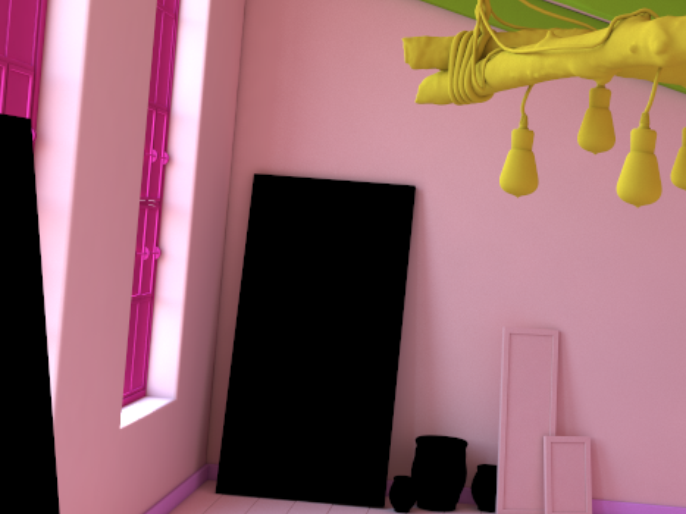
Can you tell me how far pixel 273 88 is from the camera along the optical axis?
932 centimetres

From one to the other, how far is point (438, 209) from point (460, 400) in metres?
1.36

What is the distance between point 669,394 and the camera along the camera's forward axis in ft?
29.6

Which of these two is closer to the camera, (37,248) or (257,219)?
(37,248)

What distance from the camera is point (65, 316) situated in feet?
19.9

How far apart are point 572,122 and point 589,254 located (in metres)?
0.94

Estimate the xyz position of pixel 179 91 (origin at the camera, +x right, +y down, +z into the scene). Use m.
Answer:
(-1.03, -1.05, 8.33)

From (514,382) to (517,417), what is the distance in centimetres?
24

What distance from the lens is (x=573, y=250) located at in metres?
9.08

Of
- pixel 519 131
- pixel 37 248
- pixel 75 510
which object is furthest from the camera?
pixel 75 510

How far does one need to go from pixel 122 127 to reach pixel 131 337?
5.82ft

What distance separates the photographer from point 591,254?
29.7ft

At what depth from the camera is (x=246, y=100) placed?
9338 millimetres

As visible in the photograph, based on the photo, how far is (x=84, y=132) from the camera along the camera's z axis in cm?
609

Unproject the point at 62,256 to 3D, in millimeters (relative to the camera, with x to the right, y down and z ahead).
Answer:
(-1269, -6, 6044)

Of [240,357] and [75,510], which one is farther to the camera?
[240,357]

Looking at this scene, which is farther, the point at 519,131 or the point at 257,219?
the point at 257,219

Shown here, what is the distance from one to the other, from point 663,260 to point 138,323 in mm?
3620

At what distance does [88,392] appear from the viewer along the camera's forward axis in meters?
6.53

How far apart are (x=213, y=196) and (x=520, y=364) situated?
240 cm

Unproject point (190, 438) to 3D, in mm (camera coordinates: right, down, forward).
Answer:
(-1012, 1209, 8853)

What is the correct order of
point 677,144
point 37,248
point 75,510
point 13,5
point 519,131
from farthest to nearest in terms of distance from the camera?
point 677,144, point 75,510, point 13,5, point 37,248, point 519,131

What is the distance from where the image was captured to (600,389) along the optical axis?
909 cm
